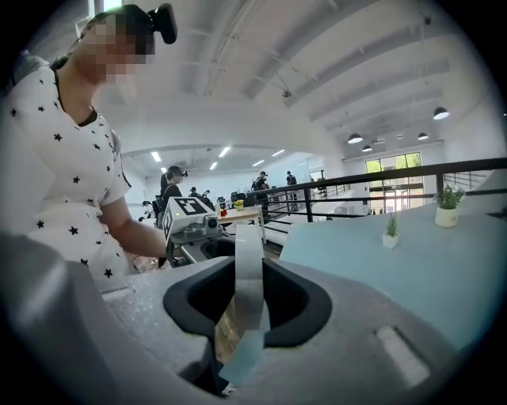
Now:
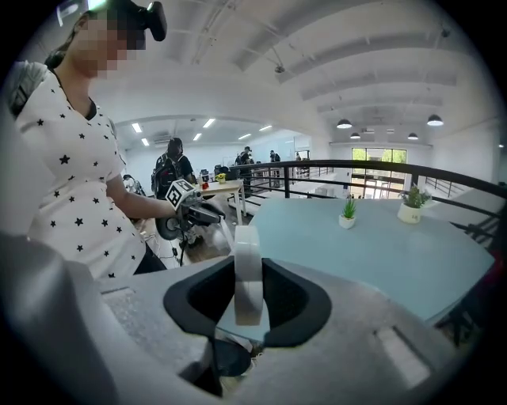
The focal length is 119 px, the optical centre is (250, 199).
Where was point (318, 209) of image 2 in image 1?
[353, 230]
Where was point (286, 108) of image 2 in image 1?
[296, 131]
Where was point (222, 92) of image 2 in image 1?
[234, 122]
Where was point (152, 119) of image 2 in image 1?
[170, 148]
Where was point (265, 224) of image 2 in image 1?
[299, 254]
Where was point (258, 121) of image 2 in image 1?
[271, 147]
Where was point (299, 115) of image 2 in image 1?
[309, 137]
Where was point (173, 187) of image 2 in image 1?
moved
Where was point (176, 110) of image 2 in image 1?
[193, 140]
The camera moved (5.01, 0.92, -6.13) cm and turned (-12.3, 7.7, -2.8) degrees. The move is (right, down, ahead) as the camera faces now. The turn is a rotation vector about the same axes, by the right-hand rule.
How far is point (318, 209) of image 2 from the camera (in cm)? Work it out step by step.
Match in image 1: (353, 230)
Lens distortion: too large to triangulate
Depth by eye ≈ 61.6 cm
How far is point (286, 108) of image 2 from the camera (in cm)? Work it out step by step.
Match in image 1: (296, 131)
Lens distortion: too large to triangulate
Depth by eye ≈ 340.9 cm
